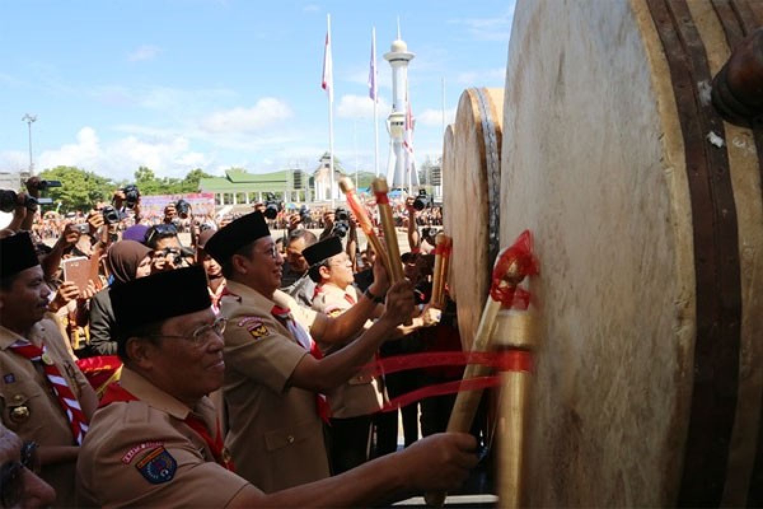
depth at the man wearing glasses at <287, 356> - 313 cm
depth at the black peci cap at <159, 298> - 258 cm
depth at the red ribbon at <453, 360> - 249 cm
depth at pixel <500, 368> - 239 cm
depth at the drum stick at <388, 229> - 259 cm
depth at pixel <100, 319> - 440 cm
